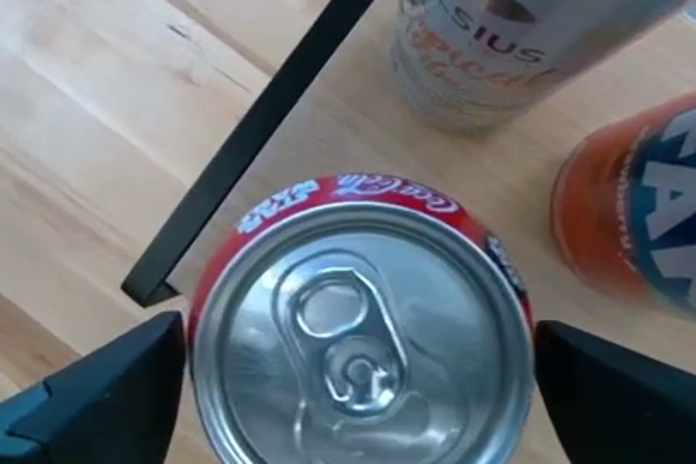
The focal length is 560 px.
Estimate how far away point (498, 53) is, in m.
0.12
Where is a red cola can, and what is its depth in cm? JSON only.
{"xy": [361, 314], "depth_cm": 9.5}
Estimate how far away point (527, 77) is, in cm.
12.6
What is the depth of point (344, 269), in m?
0.10
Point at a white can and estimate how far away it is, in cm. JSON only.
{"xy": [524, 5], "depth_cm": 9.1}
